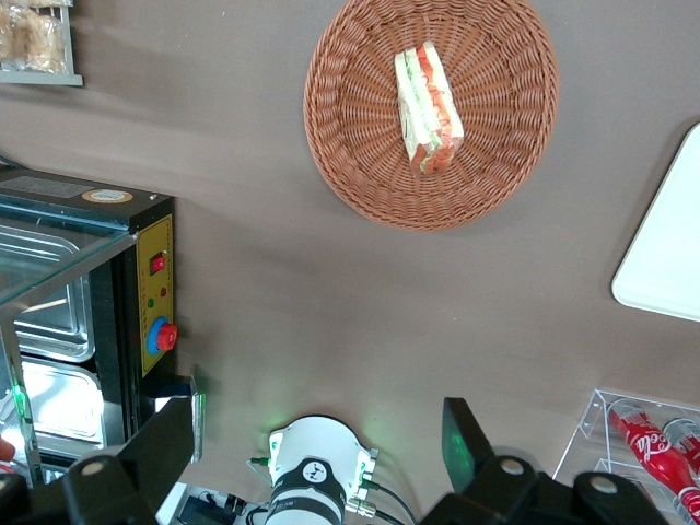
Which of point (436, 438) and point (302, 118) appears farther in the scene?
point (436, 438)

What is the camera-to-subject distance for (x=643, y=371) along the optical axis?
0.66 m

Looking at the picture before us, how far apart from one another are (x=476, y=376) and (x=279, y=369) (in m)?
0.33

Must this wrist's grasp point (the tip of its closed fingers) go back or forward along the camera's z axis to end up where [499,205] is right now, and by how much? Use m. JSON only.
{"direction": "forward", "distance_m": 0.373}

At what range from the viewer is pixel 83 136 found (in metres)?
0.60

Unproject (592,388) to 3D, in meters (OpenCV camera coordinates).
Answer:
(0.386, 0.195, 0.680)

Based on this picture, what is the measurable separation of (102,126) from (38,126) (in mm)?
96

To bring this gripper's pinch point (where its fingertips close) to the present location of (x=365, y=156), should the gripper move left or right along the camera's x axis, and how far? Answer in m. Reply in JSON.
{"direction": "right", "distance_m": 0.029}

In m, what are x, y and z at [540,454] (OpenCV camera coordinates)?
(0.331, 0.328, 0.742)

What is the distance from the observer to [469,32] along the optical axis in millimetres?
506

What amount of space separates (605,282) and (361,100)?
0.43m

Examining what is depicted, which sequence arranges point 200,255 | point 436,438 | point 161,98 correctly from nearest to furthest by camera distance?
point 161,98 < point 200,255 < point 436,438

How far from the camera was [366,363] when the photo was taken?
0.71 metres

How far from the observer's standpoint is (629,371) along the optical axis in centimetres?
66.2

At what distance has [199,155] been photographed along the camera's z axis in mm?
599

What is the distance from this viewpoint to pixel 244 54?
543 mm

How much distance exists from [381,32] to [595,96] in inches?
10.86

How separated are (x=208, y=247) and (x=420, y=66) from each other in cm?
39.8

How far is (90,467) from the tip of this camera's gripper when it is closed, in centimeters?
7.9

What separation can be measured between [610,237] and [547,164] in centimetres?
14.2

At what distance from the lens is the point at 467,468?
11.6 cm

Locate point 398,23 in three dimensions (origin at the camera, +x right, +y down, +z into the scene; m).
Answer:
(0.055, -0.294, 0.507)

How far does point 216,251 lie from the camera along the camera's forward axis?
654 millimetres

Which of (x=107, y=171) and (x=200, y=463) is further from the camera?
(x=200, y=463)

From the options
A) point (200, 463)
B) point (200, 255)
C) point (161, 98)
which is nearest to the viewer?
point (161, 98)

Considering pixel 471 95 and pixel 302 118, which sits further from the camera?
pixel 302 118

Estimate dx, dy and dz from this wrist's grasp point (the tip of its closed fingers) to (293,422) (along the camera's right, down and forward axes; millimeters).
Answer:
(-92, 220, 582)
